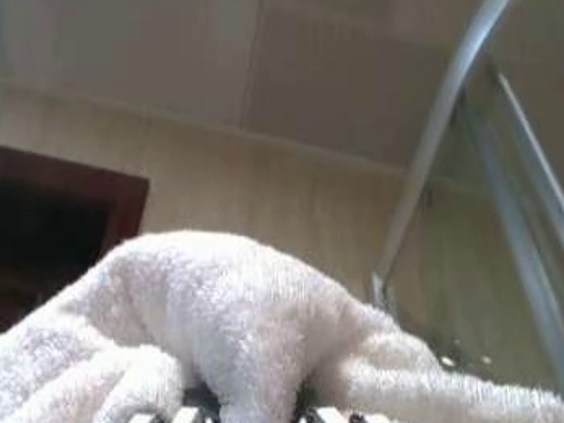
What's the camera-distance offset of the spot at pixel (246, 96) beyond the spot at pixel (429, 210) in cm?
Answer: 34.1
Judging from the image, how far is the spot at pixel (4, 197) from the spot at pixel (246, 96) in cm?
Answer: 62.7
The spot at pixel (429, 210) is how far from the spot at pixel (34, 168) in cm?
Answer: 86.3
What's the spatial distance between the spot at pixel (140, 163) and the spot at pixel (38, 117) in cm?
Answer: 29.5
